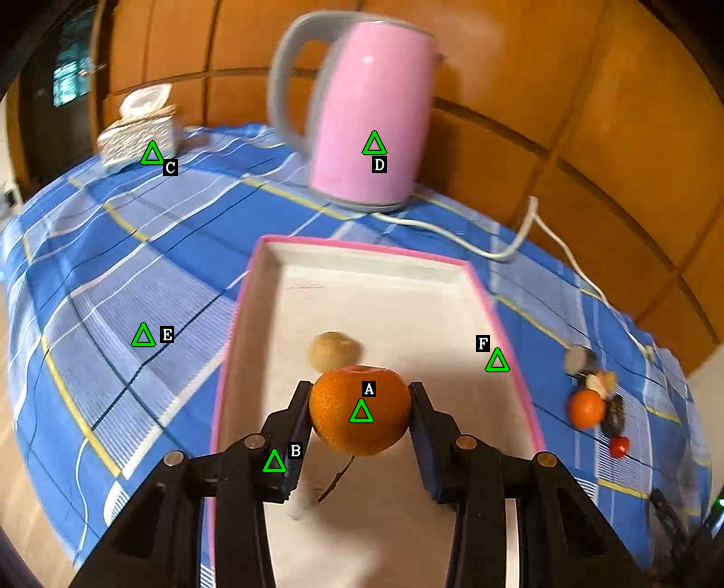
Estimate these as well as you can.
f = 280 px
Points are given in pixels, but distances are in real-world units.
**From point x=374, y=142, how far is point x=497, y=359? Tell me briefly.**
Estimated: 24 centimetres.

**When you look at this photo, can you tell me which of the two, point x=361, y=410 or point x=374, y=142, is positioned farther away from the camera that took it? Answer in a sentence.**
Point x=374, y=142 is more distant.

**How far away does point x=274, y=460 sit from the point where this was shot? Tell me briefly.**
7 centimetres from the camera.

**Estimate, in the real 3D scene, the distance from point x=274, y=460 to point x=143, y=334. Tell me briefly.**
Roughly 17 centimetres.

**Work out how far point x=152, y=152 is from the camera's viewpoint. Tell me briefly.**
About 34 centimetres from the camera.

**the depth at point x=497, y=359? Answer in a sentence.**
I'd say 19 centimetres.

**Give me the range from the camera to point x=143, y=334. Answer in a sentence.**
It's roughly 16 centimetres from the lens.

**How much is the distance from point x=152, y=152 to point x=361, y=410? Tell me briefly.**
roughly 57 centimetres

